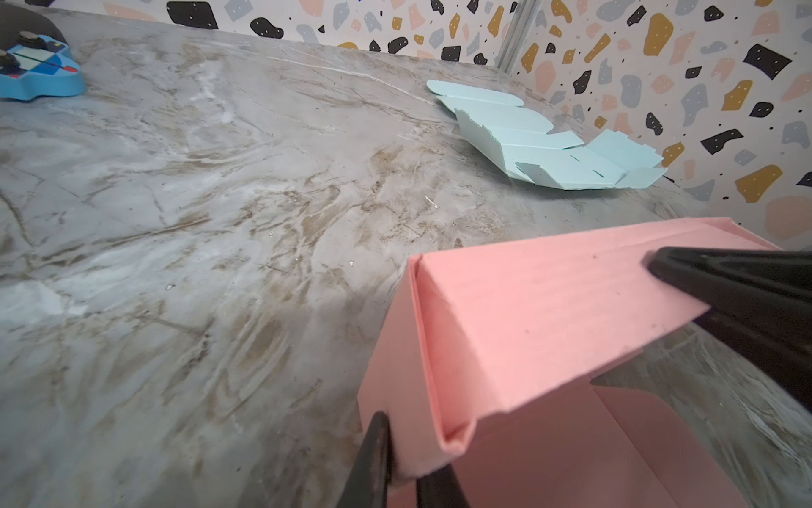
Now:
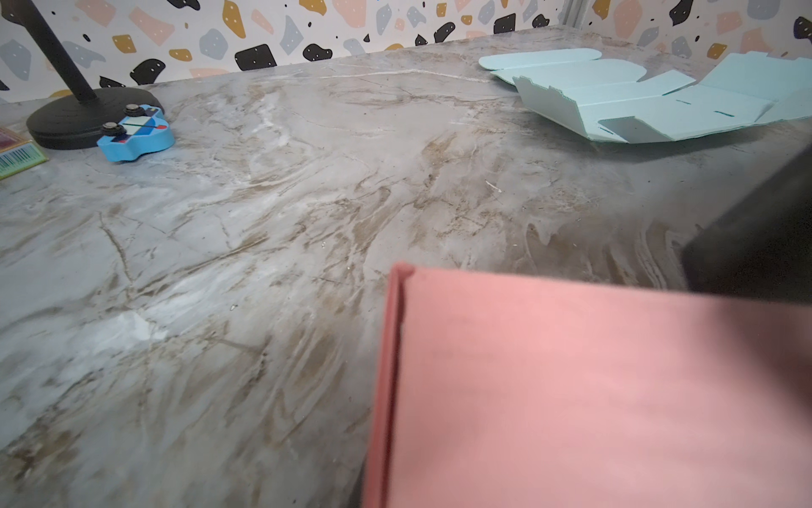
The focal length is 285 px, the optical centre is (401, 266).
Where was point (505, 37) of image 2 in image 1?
[450, 66]
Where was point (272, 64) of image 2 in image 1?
[212, 26]
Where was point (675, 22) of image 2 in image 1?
[576, 91]
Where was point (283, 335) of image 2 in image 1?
[227, 318]
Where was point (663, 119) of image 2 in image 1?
[559, 170]
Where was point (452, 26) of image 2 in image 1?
[405, 41]
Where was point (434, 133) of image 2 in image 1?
[382, 142]
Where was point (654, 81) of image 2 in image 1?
[557, 136]
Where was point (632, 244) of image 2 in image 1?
hidden
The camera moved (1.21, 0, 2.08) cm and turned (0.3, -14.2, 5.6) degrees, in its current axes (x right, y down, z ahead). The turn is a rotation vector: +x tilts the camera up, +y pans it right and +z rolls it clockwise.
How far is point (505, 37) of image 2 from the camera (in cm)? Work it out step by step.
Match in image 1: (450, 66)
Lens distortion: small, but non-square pixels can throw off triangulation
Estimated depth ≈ 54.4 cm
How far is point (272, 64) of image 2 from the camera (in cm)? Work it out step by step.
Match in image 1: (212, 26)
Lens distortion: small, but non-square pixels can throw off triangulation
Estimated depth ≈ 46.9 cm
